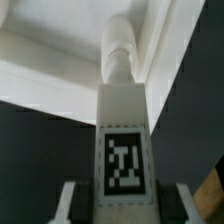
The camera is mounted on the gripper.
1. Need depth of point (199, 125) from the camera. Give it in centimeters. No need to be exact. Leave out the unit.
22
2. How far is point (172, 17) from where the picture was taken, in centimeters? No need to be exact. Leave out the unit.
12
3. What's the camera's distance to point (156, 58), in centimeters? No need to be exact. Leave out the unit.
14
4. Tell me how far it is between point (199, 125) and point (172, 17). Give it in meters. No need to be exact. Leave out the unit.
0.13
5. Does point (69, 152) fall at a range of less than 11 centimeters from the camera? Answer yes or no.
No
